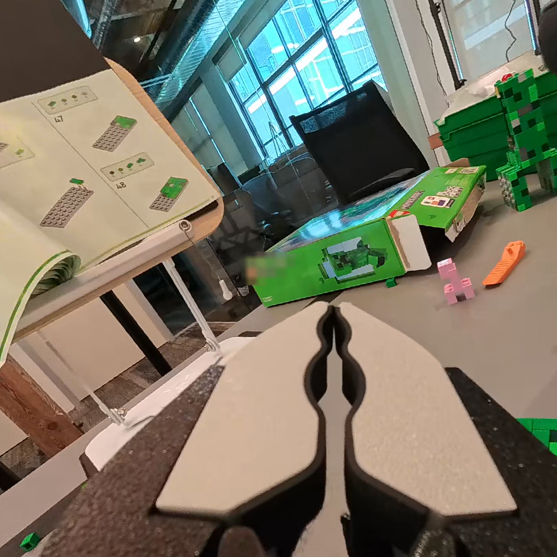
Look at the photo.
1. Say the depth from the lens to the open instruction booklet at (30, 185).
approx. 0.41 m
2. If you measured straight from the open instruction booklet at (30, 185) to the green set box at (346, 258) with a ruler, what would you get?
approx. 0.33 m
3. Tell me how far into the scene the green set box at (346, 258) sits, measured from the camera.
approx. 0.49 m
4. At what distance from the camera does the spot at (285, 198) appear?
approx. 4.07 m
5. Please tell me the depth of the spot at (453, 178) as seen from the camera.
approx. 0.51 m
